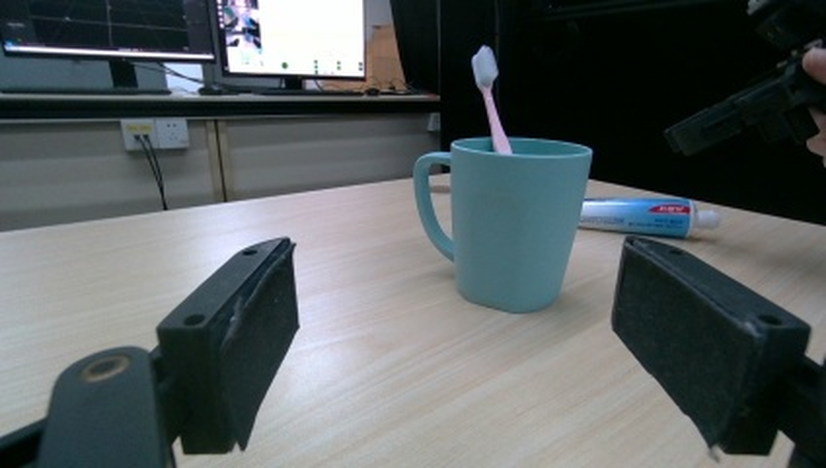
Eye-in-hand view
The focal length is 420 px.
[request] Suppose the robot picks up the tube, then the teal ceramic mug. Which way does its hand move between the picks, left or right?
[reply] Left
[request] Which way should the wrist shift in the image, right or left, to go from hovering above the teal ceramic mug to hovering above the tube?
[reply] Right
